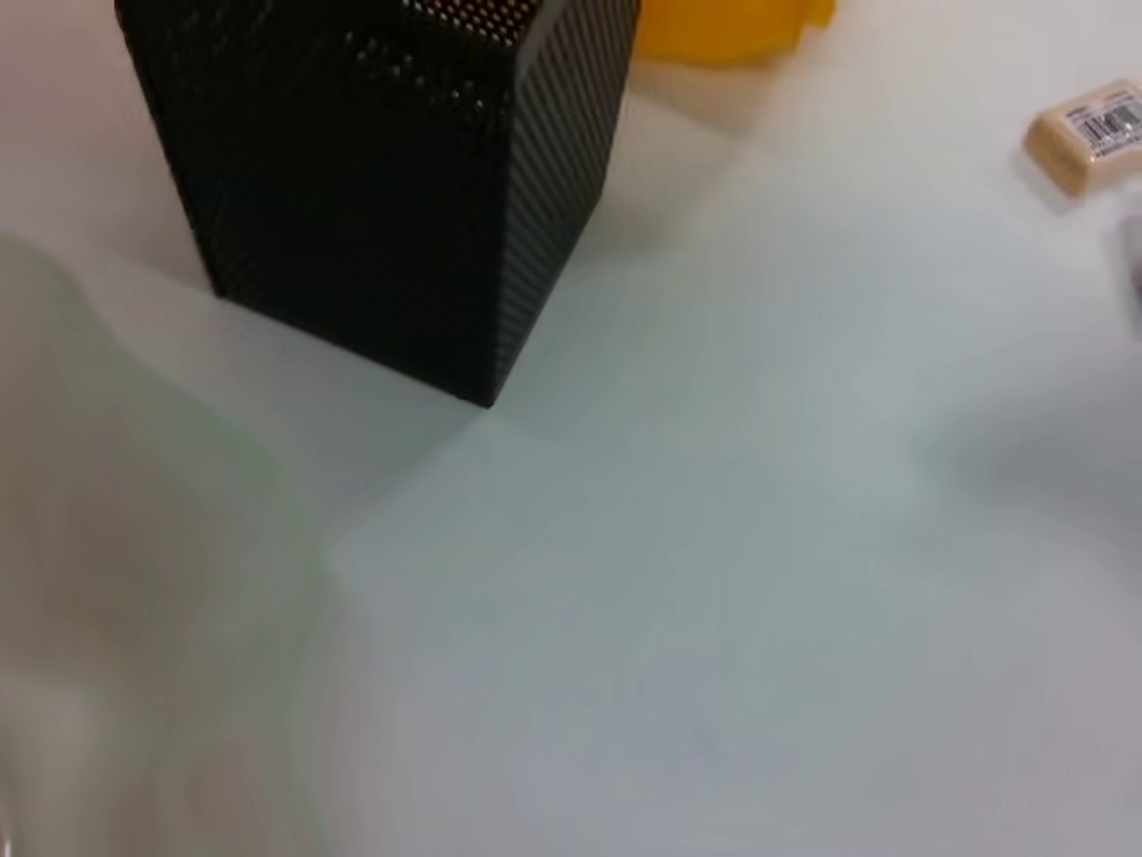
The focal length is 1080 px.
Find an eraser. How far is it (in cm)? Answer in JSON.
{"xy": [1084, 141], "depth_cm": 28.8}
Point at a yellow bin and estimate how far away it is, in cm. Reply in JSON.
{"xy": [687, 31], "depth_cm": 28.2}
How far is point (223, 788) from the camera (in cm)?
21.0
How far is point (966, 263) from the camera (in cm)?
28.3
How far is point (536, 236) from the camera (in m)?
0.220
